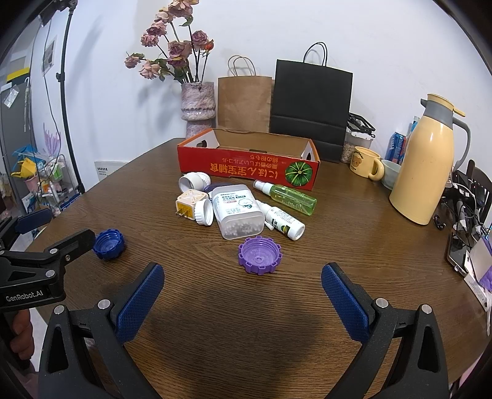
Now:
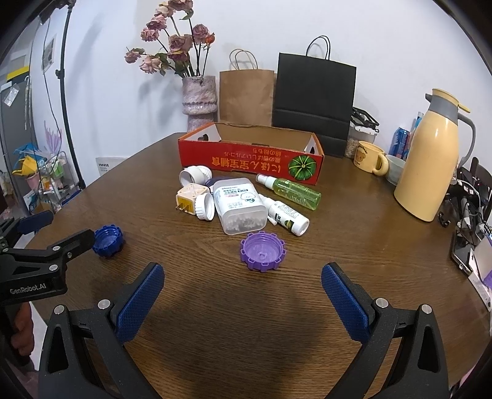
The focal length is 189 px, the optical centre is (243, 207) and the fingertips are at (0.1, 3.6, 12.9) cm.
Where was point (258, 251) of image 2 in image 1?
[256, 254]
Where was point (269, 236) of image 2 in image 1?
[266, 240]
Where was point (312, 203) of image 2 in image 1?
[308, 209]
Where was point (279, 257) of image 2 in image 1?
[275, 260]
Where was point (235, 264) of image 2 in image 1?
[233, 267]
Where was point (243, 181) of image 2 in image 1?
[241, 187]
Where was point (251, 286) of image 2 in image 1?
[248, 288]
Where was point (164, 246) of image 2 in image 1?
[164, 250]
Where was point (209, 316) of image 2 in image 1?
[208, 317]
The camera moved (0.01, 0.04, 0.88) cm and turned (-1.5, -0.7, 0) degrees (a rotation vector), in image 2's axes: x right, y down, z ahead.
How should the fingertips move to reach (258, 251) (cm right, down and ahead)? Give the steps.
Same point in image 1: (256, 254)
Lens distortion: small
Corrected for the turn = (256, 254) rotated by (1.5, 0.7, 0) degrees = (258, 249)
Shift in y = 249 − 251 = -2 px, too small to triangulate
Depth ≈ 22.6 cm
Right of the camera = (x − centre x) × depth / focal length = (258 − 243) × 22.6 / 189 = 1.8 cm
Down from the camera = (y − centre y) × depth / focal length = (251 − 207) × 22.6 / 189 = 5.3 cm
Offset = (right, down, depth) − fingertips = (1.8, 5.3, 22.6) − (0.1, 3.6, 12.9) = (1.7, 1.7, 9.7) cm
Between the fingers? no
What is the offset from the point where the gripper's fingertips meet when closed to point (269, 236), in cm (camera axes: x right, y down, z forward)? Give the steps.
Same point in image 1: (266, 240)
Lens distortion: small
Corrected for the turn = (266, 240) rotated by (1.5, 0.7, 0) degrees = (268, 235)
Shift in x = 268 − 269 = -1 px, too small to triangulate
Depth ≈ 23.5 cm
Right of the camera = (x − centre x) × depth / focal length = (269 − 243) × 23.5 / 189 = 3.2 cm
Down from the camera = (y − centre y) × depth / focal length = (236 − 207) × 23.5 / 189 = 3.6 cm
Offset = (right, down, depth) − fingertips = (3.2, 3.6, 23.5) − (0.1, 3.6, 12.9) = (3.1, 0.0, 10.6) cm
Between the fingers? no
